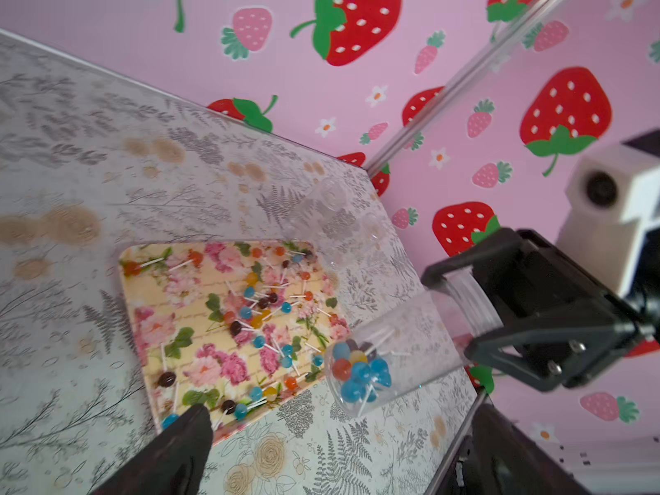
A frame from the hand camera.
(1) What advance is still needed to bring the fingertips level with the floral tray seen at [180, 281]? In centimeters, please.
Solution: 21.9
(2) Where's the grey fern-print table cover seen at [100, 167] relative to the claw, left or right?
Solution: left
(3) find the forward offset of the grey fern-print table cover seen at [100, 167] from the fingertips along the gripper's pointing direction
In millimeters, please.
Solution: 279
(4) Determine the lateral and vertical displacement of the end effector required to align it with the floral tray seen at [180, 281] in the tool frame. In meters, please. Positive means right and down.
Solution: -0.196, 0.085
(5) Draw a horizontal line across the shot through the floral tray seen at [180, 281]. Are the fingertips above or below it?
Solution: below
